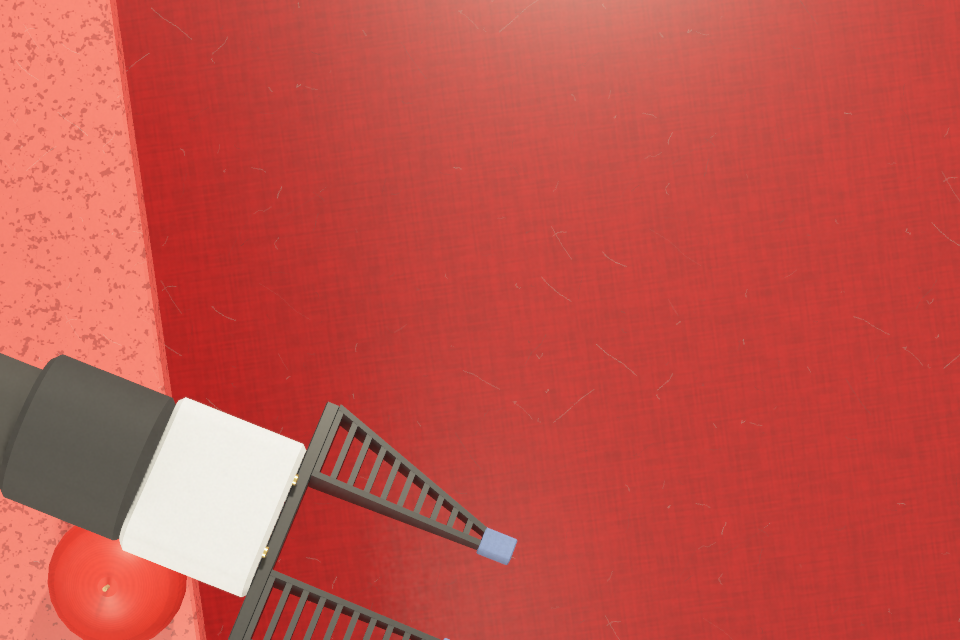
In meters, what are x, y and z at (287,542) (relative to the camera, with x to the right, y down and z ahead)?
(-0.167, 0.193, 2.073)

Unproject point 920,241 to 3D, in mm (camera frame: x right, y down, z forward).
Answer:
(380, -68, 2068)

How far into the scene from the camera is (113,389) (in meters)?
1.002

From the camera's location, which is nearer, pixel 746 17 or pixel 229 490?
pixel 229 490

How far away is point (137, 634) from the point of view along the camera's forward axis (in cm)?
131.8

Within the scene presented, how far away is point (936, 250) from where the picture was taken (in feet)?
6.786

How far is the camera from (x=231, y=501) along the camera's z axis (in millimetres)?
1003

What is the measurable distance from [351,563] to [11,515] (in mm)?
724

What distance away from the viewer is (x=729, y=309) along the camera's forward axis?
6.789 feet

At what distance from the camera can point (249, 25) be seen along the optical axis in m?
2.065

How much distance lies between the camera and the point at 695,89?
2.066 metres

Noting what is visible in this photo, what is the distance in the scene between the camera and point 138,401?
3.283 feet

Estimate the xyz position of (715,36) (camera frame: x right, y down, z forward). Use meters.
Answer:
(0.203, -0.245, 2.065)

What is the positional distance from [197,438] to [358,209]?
1.068 m

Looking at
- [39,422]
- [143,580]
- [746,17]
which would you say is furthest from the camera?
[746,17]

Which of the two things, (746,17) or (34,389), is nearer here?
(34,389)

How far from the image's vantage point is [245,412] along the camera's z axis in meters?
2.071

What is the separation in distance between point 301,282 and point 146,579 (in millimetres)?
781

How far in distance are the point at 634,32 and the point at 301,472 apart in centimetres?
111.1

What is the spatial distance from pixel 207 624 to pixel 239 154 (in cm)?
40.8

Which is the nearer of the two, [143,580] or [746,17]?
[143,580]

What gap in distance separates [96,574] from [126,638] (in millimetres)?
41

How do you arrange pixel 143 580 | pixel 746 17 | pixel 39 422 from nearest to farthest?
pixel 39 422 < pixel 143 580 < pixel 746 17
